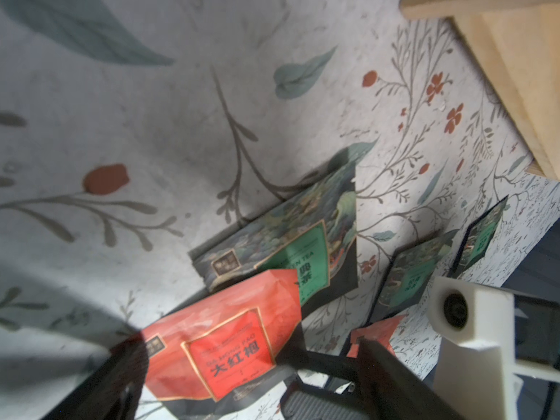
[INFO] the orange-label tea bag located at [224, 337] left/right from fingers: left by 1 centimetre
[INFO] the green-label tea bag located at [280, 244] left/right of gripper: right
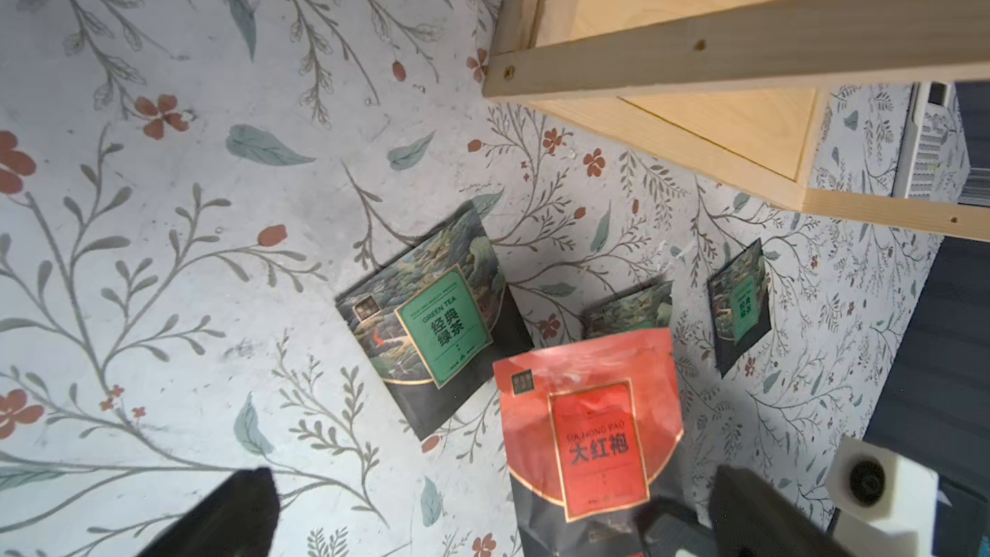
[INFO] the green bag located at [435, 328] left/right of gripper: left
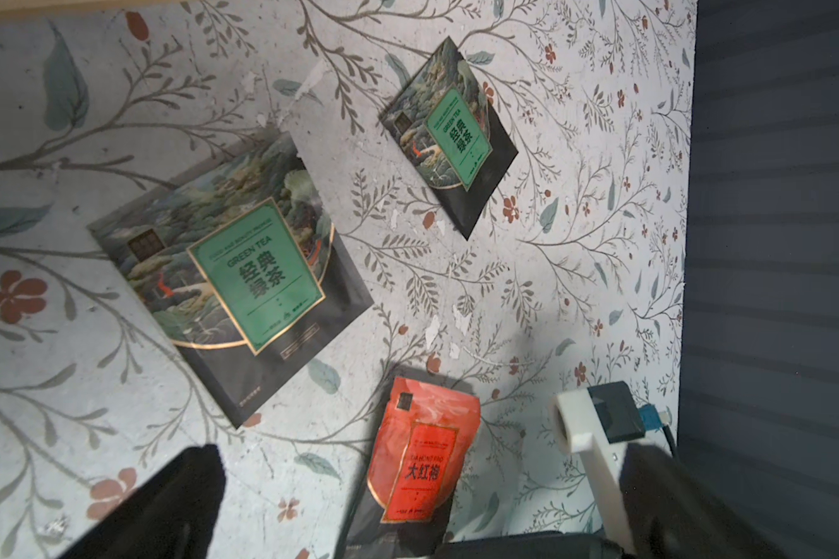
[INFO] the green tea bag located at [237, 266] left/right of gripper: left
